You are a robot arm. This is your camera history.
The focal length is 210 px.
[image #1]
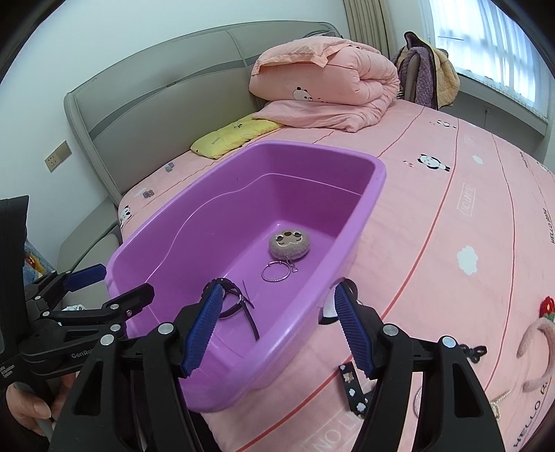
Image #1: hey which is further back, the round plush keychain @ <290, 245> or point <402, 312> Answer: the round plush keychain @ <290, 245>
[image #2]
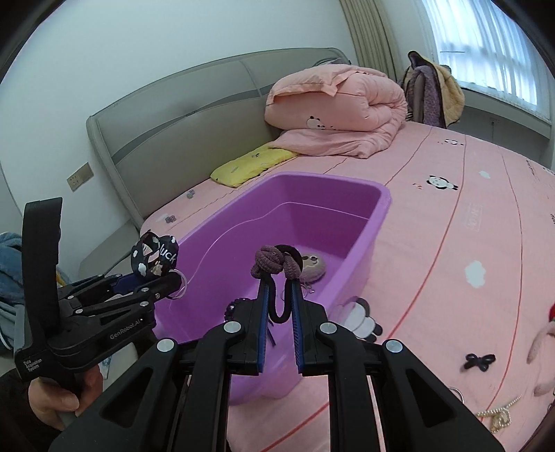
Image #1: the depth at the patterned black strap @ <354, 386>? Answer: 21.0 centimeters
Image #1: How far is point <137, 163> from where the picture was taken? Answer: 80.7 centimeters
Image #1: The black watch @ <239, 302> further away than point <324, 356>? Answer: yes
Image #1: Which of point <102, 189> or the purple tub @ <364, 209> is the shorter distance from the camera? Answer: the purple tub @ <364, 209>
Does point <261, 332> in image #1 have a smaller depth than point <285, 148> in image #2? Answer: yes
